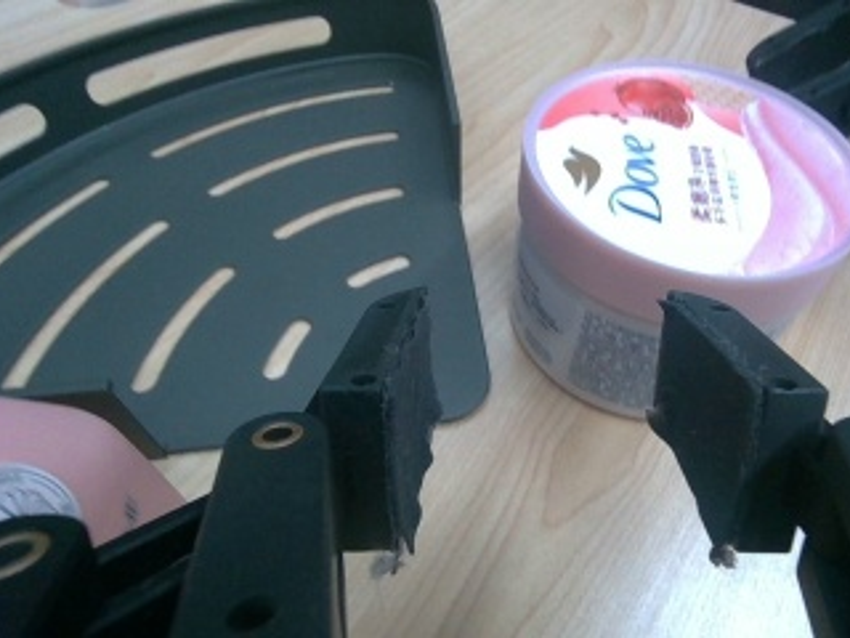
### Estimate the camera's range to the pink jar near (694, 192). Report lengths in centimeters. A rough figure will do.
15

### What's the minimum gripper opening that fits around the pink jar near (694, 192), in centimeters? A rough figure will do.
11

